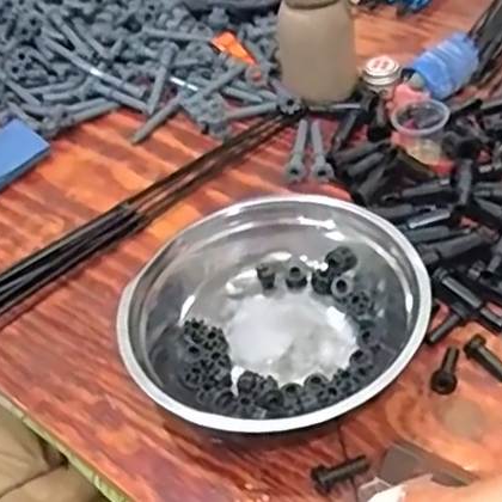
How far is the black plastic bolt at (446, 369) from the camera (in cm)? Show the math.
Edges: (458, 349), (434, 392)
Actual size ~ 3.6 cm
Size in pixels = sqrt((458 - 434)**2 + (392 - 349)**2) = 49 px
Focal length ~ 760 px
Distance = focal length * actual size / size in pixels = 760 * 3.6 / 49 = 55.8 cm
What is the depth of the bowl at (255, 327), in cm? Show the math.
Edges: (116, 313), (431, 313)
Actual size ~ 23.7 cm
Size in pixels = 431 - 116 = 315 px
Distance = focal length * actual size / size in pixels = 760 * 23.7 / 315 = 57.2 cm
